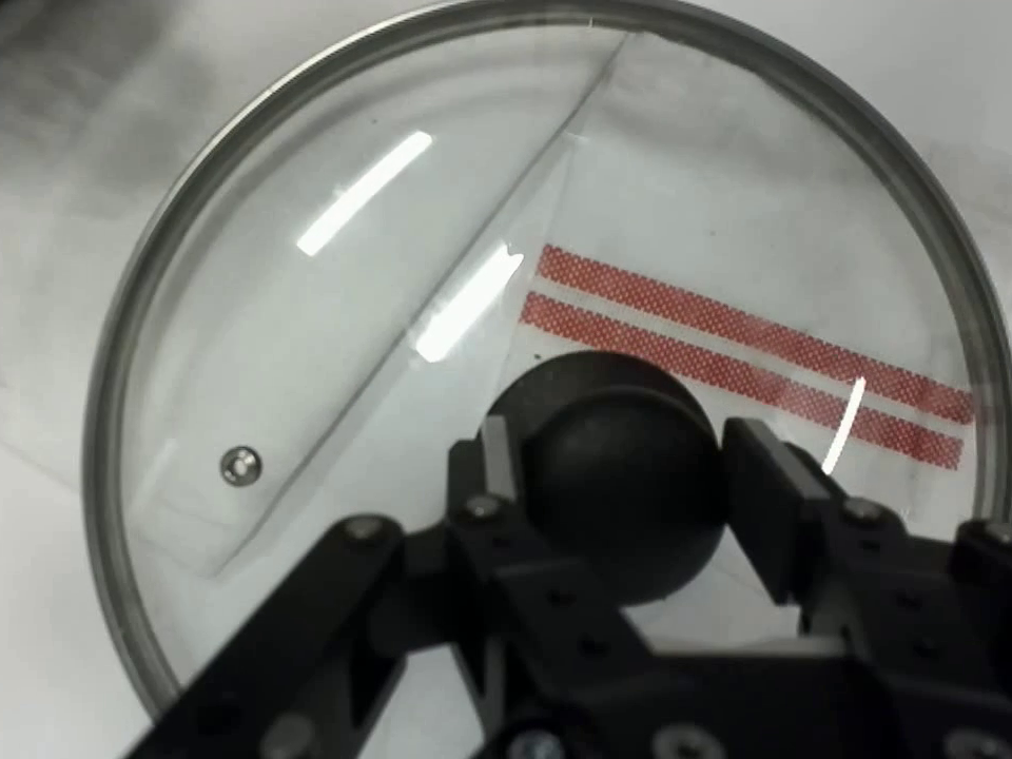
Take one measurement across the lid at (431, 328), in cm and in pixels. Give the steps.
True size ≈ 23.8 cm
Edge pixels: (91, 403), (956, 213)
Apparent size = √((956 - 91)² + (403 - 213)²) = 886 px
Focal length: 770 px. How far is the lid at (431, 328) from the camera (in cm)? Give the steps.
Depth = focal length × true size / apparent size = 770 × 23.8 / 886 = 20.7 cm
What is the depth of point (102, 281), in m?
0.22
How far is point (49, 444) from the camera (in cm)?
22.0
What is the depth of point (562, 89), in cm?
22.9
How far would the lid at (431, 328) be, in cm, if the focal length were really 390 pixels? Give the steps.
Depth = focal length × true size / apparent size = 390 × 23.8 / 886 = 10.5 cm
